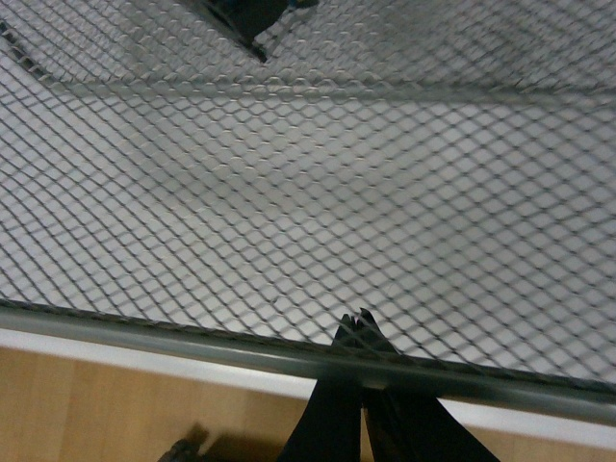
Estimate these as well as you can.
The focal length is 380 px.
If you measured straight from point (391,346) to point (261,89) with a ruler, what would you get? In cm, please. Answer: 11.5
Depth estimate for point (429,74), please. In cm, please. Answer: 15.0
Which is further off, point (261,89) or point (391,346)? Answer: point (261,89)
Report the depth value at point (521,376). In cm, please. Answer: 7.5
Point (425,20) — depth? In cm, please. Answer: 15.3
